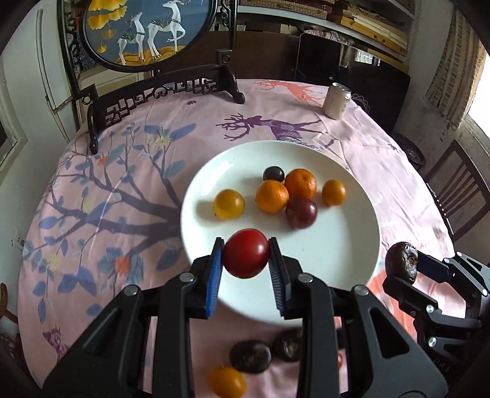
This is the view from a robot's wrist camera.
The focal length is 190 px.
Between the red tomato seen at (245,252) and the white plate seen at (339,249), the distance is 6.6 inches.
Width-wise, the red tomato seen at (245,252) comes in at 1.1 inches.
The range from the camera to the drink can is 15.1 inches.
The distance between the lens and the white plate is 8.5 inches.
